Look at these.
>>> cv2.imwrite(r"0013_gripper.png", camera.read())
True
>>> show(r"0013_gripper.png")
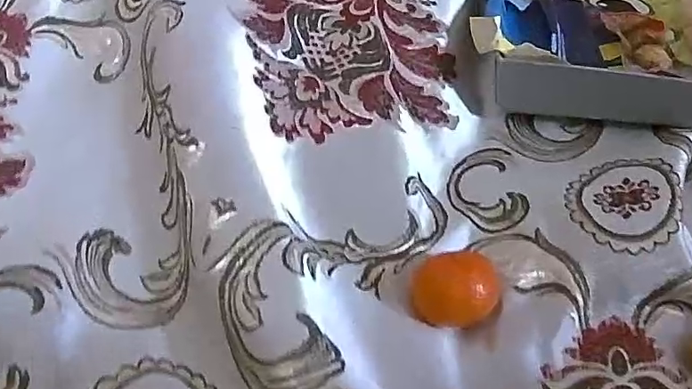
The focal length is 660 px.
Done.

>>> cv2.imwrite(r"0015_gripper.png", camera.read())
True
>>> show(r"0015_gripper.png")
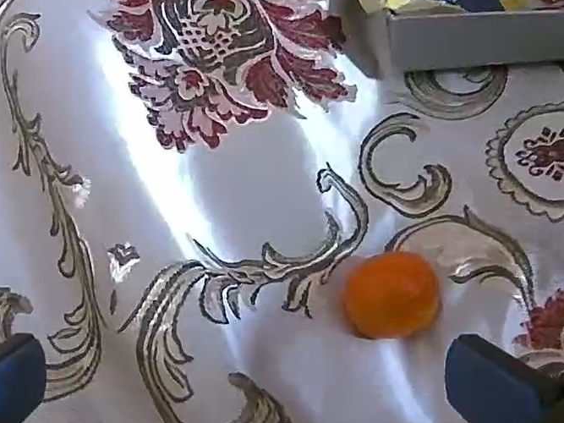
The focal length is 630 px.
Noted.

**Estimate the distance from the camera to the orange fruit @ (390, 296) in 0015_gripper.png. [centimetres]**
It's roughly 23.8 cm from the lens.

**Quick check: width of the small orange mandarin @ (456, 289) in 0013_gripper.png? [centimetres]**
That'd be about 4.3 cm.

